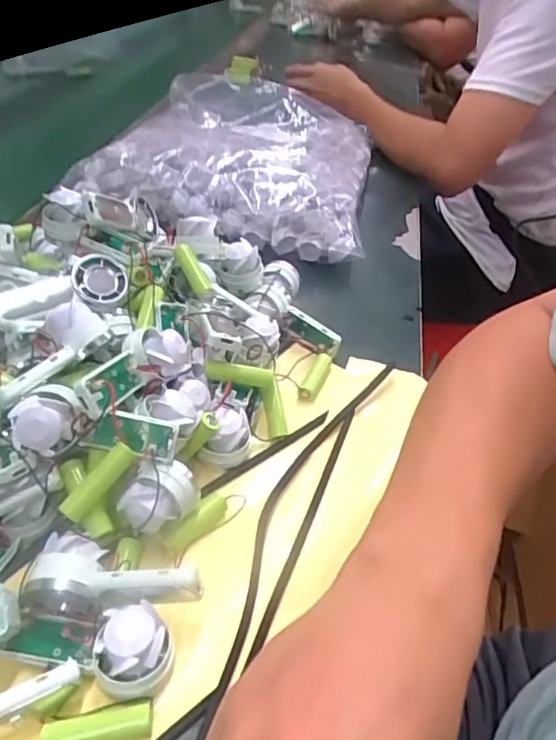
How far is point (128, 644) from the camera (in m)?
0.276
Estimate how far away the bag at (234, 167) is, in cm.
71.4
